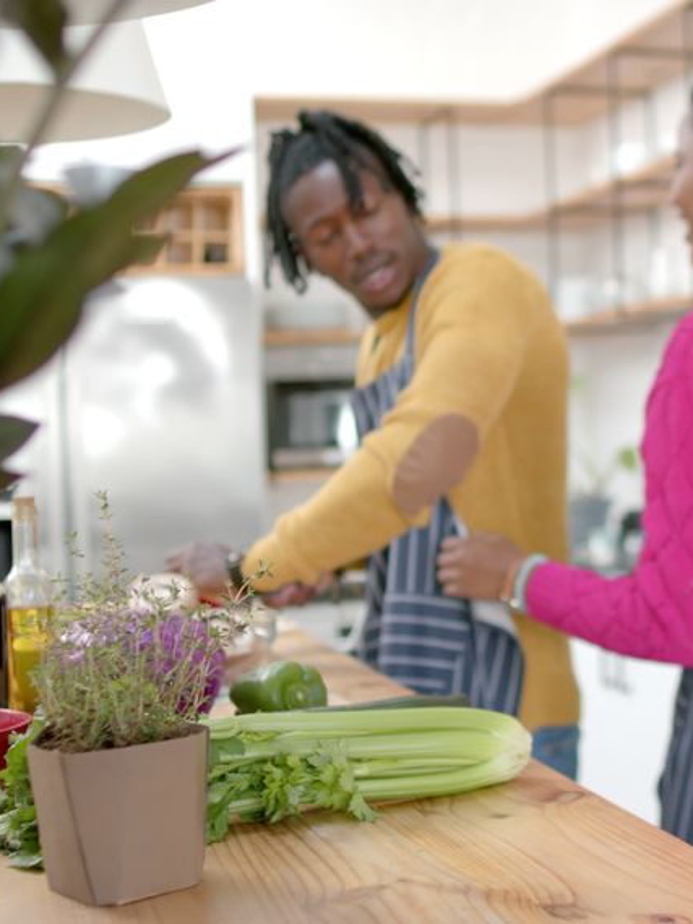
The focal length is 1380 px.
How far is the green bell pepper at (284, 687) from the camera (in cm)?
114.2
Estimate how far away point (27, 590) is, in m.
1.283
